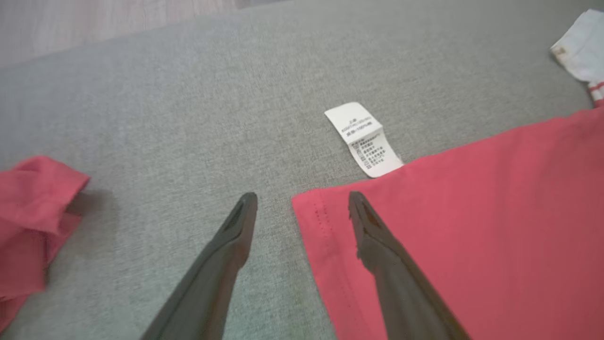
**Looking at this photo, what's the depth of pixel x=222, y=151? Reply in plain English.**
Somewhere near 14.9 centimetres.

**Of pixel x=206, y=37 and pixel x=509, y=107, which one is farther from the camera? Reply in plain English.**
Pixel x=206, y=37 lies farther out.

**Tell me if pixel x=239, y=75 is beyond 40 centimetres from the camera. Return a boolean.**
false

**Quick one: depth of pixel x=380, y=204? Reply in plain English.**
Roughly 13.5 centimetres from the viewpoint.

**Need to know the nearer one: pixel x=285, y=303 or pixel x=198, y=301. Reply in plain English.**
Looks like pixel x=198, y=301.

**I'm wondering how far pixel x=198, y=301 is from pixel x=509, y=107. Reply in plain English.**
Just about 22.5 centimetres.

